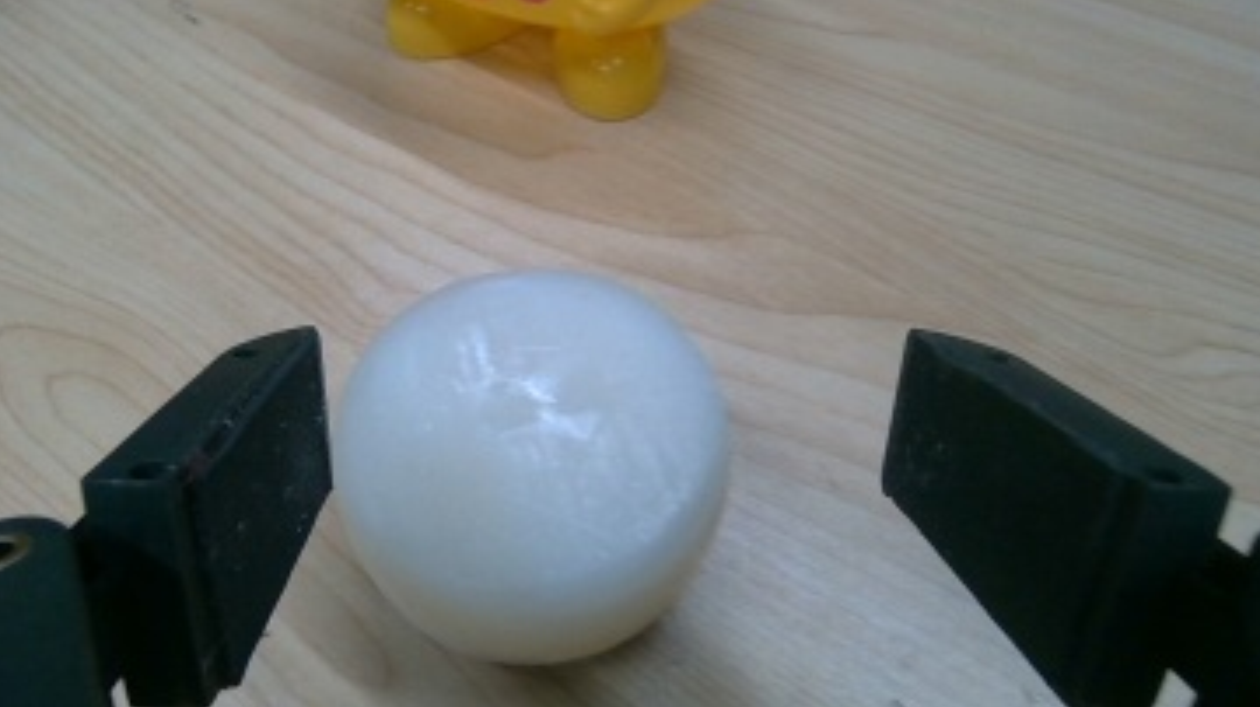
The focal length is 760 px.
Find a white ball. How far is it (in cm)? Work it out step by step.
Location: (530, 460)
Edge pixels: (532, 271), (532, 663)
Span in the image = 663 - 271 = 392 px
Real span ≈ 6.4 cm
Depth = focal length * real span / span in the image = 760 * 6.4 / 392 = 12.4 cm
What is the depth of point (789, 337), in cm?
17.2
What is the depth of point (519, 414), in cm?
11.7
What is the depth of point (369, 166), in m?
0.205
